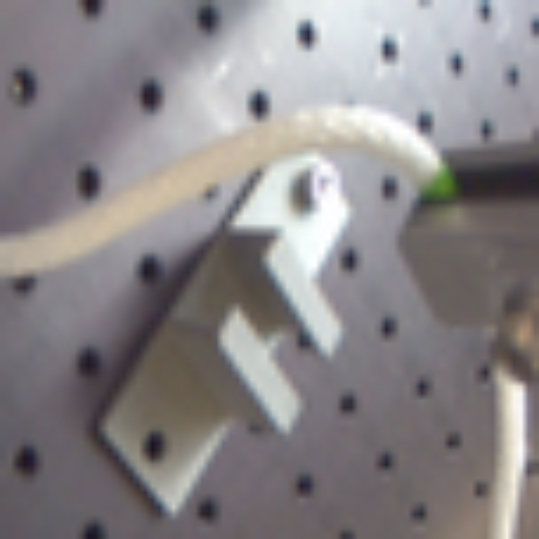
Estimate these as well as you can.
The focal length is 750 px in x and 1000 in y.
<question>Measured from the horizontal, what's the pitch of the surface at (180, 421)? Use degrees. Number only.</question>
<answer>1</answer>
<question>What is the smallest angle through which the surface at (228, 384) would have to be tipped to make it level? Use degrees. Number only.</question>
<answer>86</answer>
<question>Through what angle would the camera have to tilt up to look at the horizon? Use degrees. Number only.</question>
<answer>54</answer>
